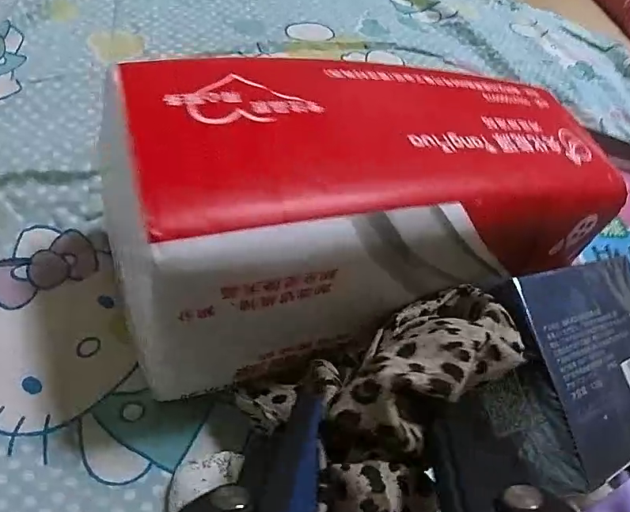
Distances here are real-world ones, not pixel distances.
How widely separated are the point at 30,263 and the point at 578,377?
188mm

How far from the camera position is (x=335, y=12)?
0.317 m

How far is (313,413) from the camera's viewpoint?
0.105 metres

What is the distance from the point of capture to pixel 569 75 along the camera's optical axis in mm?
428

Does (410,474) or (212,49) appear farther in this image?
(212,49)

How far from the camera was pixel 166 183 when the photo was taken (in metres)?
0.095

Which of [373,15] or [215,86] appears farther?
[373,15]

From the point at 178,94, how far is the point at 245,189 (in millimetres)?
33

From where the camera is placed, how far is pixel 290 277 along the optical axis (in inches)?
4.16

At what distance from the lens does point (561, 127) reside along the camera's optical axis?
0.167 m

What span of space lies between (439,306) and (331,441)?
50 millimetres

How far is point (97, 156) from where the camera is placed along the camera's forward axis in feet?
0.605

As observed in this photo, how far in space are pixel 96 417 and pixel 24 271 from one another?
0.059 metres

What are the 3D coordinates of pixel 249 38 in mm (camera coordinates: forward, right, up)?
(267, -42, 129)

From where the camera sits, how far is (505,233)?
0.134 meters

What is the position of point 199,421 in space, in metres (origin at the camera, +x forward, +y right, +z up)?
(0.147, -0.038, -0.052)

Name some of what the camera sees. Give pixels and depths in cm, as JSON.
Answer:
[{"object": "red tissue pack", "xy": [352, 153], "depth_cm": 11.6}]
